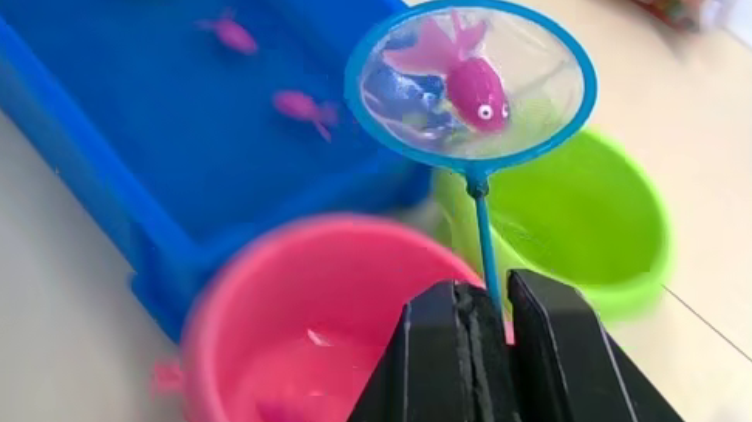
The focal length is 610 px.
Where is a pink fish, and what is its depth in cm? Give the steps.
Position in the image: (294, 104)
Edges: (279, 92), (332, 124)
Apparent size = √((332 − 279)² + (124 − 92)²) = 62 px
True size ≈ 3.5 cm
Depth = focal length × true size ÷ apparent size = 610 × 3.5 ÷ 62 = 34.4 cm
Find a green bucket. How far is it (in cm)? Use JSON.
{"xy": [577, 215], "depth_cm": 35.3}
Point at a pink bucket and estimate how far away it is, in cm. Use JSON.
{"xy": [291, 325], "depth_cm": 24.9}
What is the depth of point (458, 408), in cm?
6.2
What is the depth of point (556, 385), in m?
0.064
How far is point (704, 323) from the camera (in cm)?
38.3
